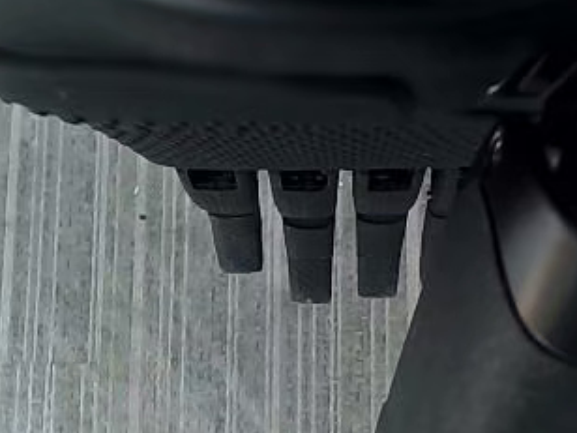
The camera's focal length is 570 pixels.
Operator: Would the spot at pixel (441, 137) be more than 100 millimeters from the camera in this shot? Return a boolean.
Robot: False
Operator: Need depth of the spot at pixel (193, 182) from the camera. No need to be exact.
Robot: 120 millimeters
Operator: does the camera sit more than 36 millimeters from the spot at pixel (278, 137)
Return a boolean.
Robot: True
